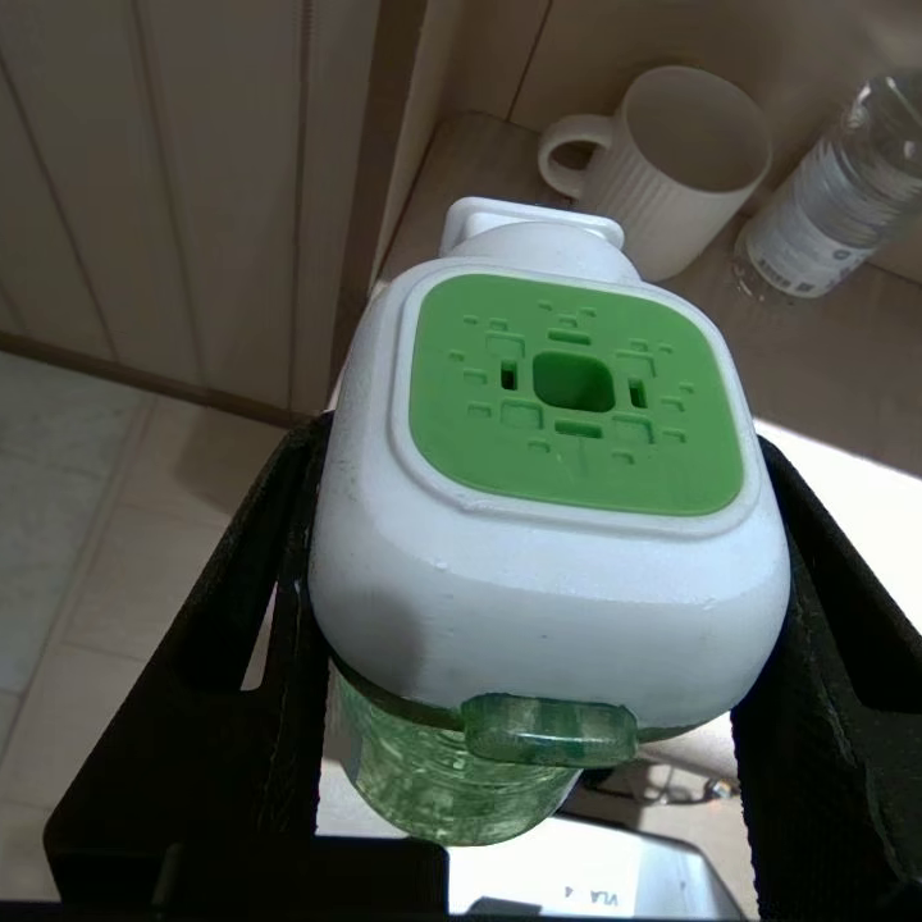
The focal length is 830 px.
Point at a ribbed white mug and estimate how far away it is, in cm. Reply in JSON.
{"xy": [672, 174], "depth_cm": 47.6}
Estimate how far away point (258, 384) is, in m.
1.094
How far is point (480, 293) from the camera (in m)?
0.107
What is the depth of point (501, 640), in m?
0.084
